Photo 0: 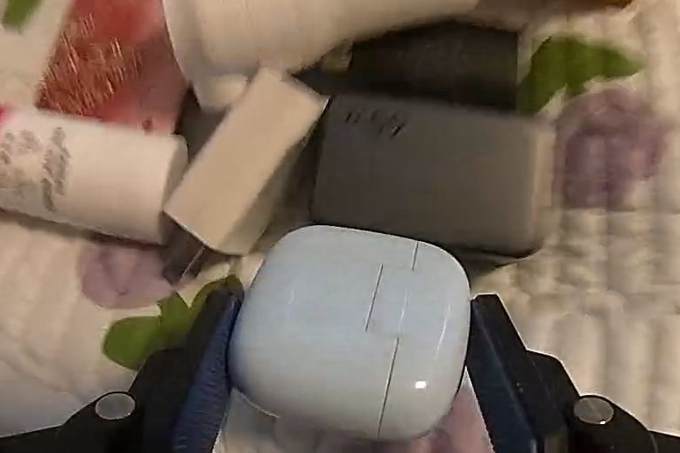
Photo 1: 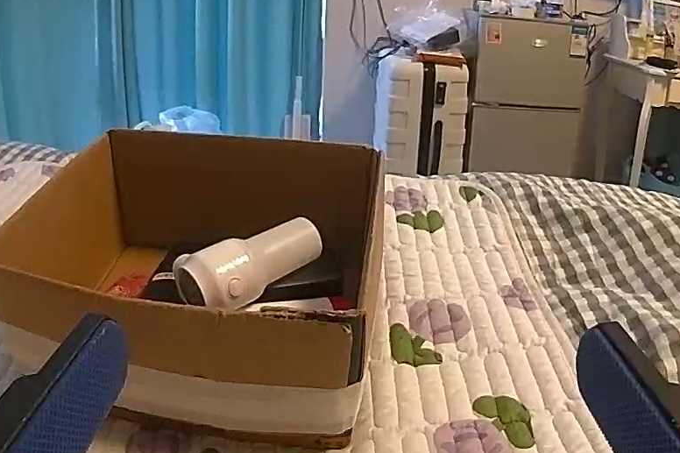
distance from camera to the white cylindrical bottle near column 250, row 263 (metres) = 0.342
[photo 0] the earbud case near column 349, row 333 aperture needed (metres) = 0.043
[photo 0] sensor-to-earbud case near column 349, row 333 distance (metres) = 0.094
